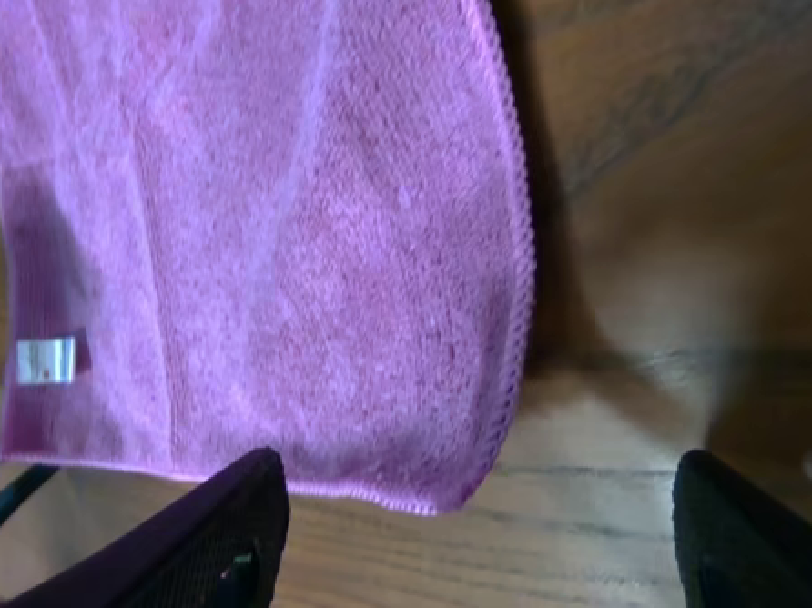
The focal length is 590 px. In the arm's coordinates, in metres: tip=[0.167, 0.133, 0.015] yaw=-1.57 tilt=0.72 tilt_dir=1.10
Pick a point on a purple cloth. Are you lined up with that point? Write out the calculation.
Purple cloth: at (253, 131)
Spot straight below the gripper: (561, 440)
Error right in the image ~ -0.105 m
Error up in the image ~ 0.067 m
Image right, in the arm's axes = (cos(yaw), sin(yaw)) = (cos(-1.57), sin(-1.57)) = (0.001, -1.000)
Image up, in the arm's axes = (-sin(yaw), cos(yaw)) = (1.000, 0.001)
Move = error right * image right + error up * image up = -0.105 * (0.001, -1.000) + 0.067 * (1.000, 0.001) = (0.067, 0.105) m
Target = tip + move = (0.167, 0.133) + (0.067, 0.105) = (0.234, 0.238) m
Length of the move = sqrt(0.067**2 + 0.105**2) = 0.125 m
Lined up (within 0.02 m)? 0.125 >= 0.02, so no
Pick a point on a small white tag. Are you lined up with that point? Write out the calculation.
Small white tag: at (44, 354)
Spot straight below the gripper: (561, 440)
Error right in the image ~ -0.278 m
Error up in the image ~ -0.026 m, after correcting for the viewing angle (in raw pixels, the point is above the landing spot)
Image right, in the arm's axes = (cos(yaw), sin(yaw)) = (cos(-1.57), sin(-1.57)) = (0.001, -1.000)
Image up, in the arm's axes = (-sin(yaw), cos(yaw)) = (1.000, 0.001)
Move = error right * image right + error up * image up = -0.278 * (0.001, -1.000) + (-0.026) * (1.000, 0.001) = (-0.026, 0.278) m
Target = tip + move = (0.167, 0.133) + (-0.026, 0.278) = (0.141, 0.411) m
Length of the move = sqrt((-0.026)**2 + 0.278**2) = 0.279 m
Lined up (within 0.02 m)? 0.279 >= 0.02, so no
